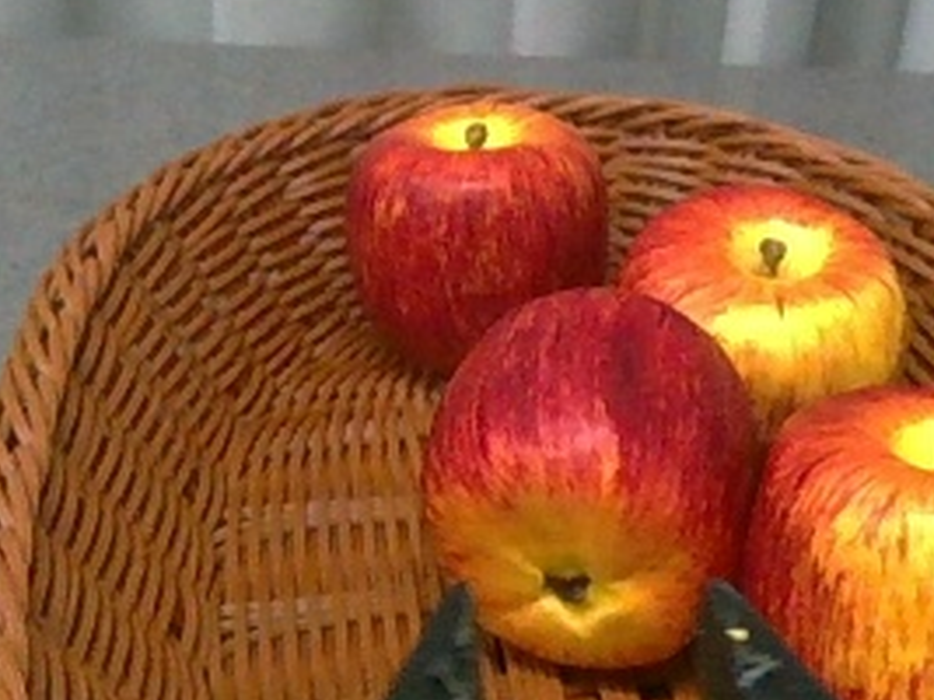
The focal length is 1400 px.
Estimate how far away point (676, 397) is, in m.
0.264
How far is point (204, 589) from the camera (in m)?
0.305
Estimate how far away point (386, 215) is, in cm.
34.7
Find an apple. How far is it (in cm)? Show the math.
Location: (589, 463)
Edge pixels: (507, 641), (673, 309)
Size in pixels = √((673 − 507)² + (641 − 309)²) = 371 px
Actual size ≈ 7.4 cm
Distance from the camera = focal length × actual size / size in pixels = 1400 × 7.4 / 371 = 27.9 cm
